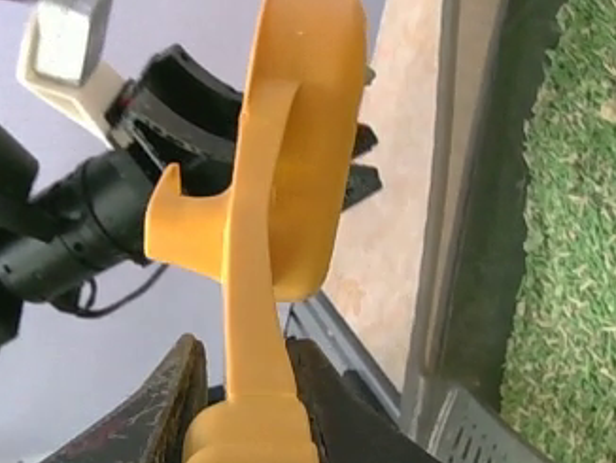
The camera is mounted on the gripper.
(1) For this image, determine the depth of point (46, 152). No need to be exact.
Solution: 75cm, roughly.
(2) What depth does the camera see point (85, 263) at? No need to be exact.
Solution: Roughly 39cm from the viewpoint.
(3) Tell me the distance from the viewpoint to point (522, 80). No need to be exact.
Solution: 41cm or so.
(4) What depth does the camera see point (208, 252) at? No need to be exact.
Solution: Looks like 18cm.
(5) What depth would a depth sensor at the camera report for point (31, 278)? No need to be exact.
Solution: Estimated at 39cm.
(6) I need to know which of point (467, 42) and point (367, 110) is farther from the camera.
Solution: I'd go with point (367, 110).
(7) How far does point (46, 152) sit from point (522, 80)? No need to be exact.
Solution: The distance is about 52cm.
